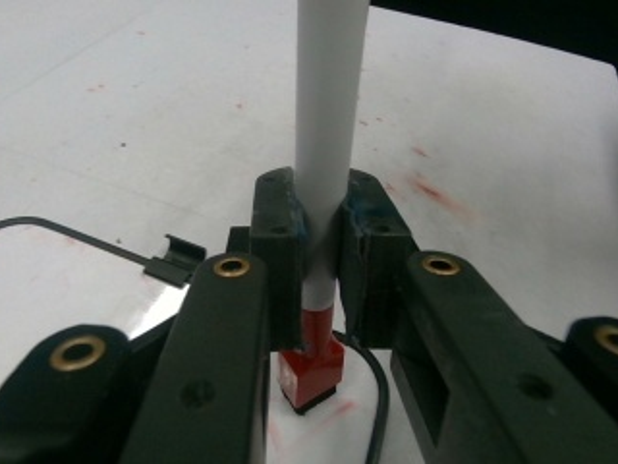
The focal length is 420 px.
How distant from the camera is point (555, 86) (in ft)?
1.012

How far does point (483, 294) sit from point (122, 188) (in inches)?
6.42

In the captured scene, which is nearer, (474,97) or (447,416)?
(447,416)

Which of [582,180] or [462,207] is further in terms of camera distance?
[582,180]

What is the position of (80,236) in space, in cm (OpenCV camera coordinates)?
(-9.1, 0.2, 16.2)

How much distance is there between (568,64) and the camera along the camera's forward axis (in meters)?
0.335

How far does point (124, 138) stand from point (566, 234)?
0.727 feet

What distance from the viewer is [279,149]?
218 millimetres

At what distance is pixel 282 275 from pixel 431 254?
2.8 cm

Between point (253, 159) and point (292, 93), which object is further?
point (292, 93)

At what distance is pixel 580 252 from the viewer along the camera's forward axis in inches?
7.77

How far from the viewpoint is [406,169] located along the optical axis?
0.221 meters

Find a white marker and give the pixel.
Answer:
[327,116]

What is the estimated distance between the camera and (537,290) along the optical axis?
0.583 feet

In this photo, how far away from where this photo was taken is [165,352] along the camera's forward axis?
0.055m

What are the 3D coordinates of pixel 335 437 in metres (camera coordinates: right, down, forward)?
(0.008, 0.061, 0.125)

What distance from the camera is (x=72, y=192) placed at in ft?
0.585

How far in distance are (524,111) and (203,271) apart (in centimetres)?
27.5
